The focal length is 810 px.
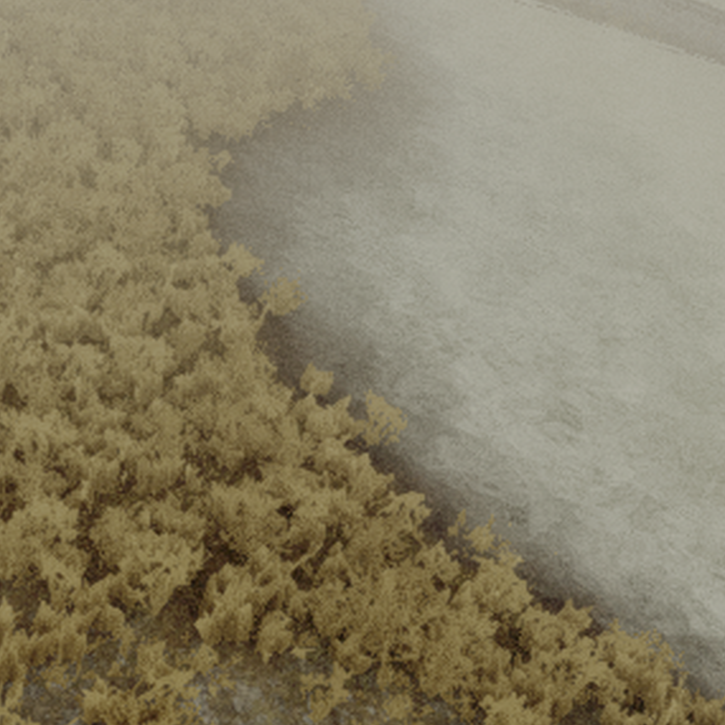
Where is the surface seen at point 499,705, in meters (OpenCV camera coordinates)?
(1.01, 2.56, 6.18)

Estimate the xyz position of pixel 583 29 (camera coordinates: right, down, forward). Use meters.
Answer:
(7.51, -11.41, 27.97)

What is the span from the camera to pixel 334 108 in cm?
1551

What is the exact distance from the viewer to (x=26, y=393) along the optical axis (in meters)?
7.53

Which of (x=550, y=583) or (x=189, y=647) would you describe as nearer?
(x=189, y=647)

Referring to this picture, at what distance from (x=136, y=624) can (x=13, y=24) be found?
38.9 feet

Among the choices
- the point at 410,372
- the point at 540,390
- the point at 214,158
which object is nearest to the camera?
the point at 410,372

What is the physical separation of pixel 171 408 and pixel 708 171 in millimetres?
16894

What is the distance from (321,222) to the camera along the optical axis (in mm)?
12190

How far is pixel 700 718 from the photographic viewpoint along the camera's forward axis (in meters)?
7.22

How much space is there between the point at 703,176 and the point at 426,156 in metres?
8.35

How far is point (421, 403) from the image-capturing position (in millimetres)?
9713

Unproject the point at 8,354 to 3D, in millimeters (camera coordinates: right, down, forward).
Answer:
(-3375, -79, 7605)

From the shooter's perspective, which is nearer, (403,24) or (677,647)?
(677,647)

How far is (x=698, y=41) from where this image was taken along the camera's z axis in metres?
29.2

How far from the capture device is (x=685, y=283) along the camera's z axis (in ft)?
48.6

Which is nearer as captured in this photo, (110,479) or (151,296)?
(110,479)

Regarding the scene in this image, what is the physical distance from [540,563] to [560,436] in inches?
89.8

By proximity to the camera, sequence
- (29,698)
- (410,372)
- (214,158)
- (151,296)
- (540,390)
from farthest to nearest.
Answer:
(214,158) > (540,390) > (410,372) > (151,296) > (29,698)

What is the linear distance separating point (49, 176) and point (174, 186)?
5.34 feet

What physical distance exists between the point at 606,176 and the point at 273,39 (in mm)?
7576

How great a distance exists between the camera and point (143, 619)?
637cm

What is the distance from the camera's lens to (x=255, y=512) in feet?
22.0
